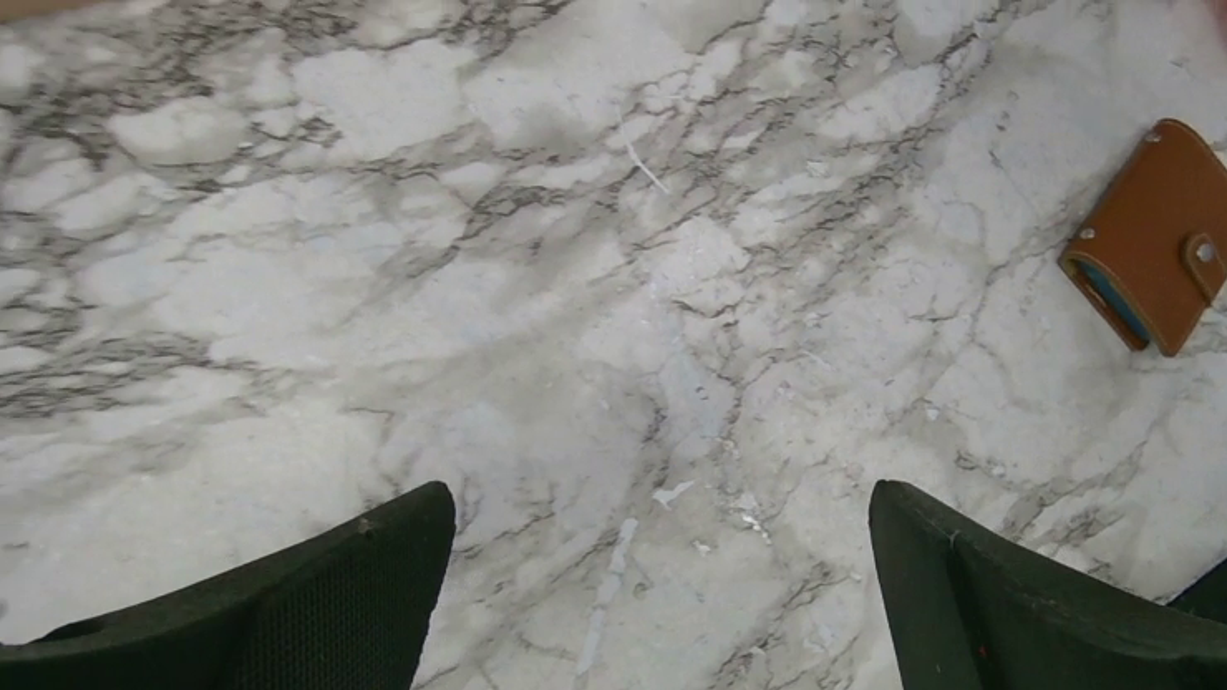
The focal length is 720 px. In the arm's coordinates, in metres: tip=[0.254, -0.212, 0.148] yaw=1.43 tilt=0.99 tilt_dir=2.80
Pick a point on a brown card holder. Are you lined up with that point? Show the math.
Brown card holder: at (1156, 247)
Where the gripper would land if lowered straight down: (566, 482)
Offset right in the picture ≈ 0.288 m
Offset up in the picture ≈ 0.117 m
Picture right, in the arm's axes = (cos(yaw), sin(yaw)) = (cos(1.43), sin(1.43)) = (0.140, 0.990)
Picture up, in the arm's axes = (-sin(yaw), cos(yaw)) = (-0.990, 0.140)
Move = offset right * picture right + offset up * picture up = 0.288 * (0.140, 0.990) + 0.117 * (-0.990, 0.140) = (-0.076, 0.301) m
Target = tip + move = (0.254, -0.212) + (-0.076, 0.301) = (0.178, 0.089) m
Length of the move = sqrt((-0.076)^2 + 0.301^2) = 0.310 m
Lined up (within 0.02 m)? 0.310 >= 0.02, so no
